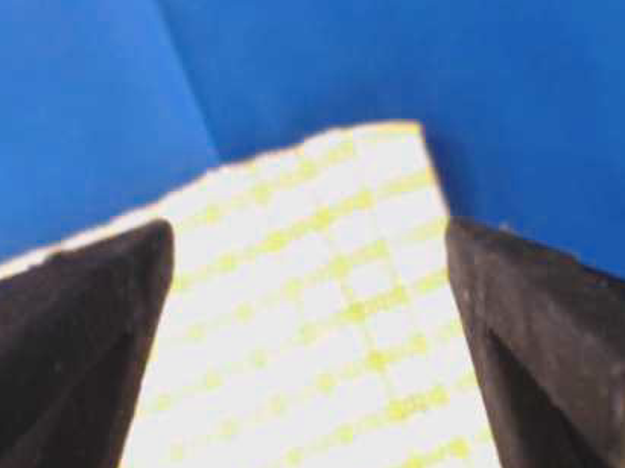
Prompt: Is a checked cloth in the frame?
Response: Yep.

